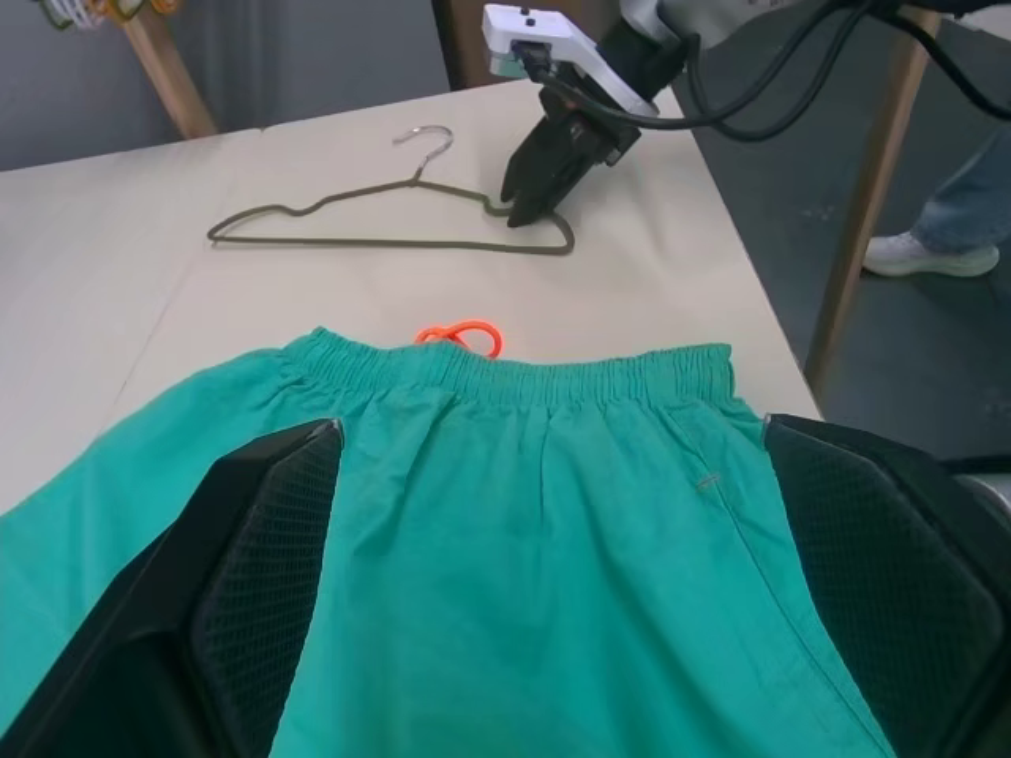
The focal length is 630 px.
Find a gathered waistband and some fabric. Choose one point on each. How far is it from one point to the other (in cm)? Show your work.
Gathered waistband: at (680, 375), depth ≈ 28.0 cm
Fabric: at (563, 575), depth ≈ 23.7 cm
Gap in the image plane ≈ 9.5 cm
Depth gap = 28.0 − 23.7 = 4.3 cm
Distance = √(gap in the image plane² + depth gap²) = √(9.5² + 4.3²) = 10.4 cm
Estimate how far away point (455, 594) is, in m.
0.235
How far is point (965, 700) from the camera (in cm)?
6.0
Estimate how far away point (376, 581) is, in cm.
23.9
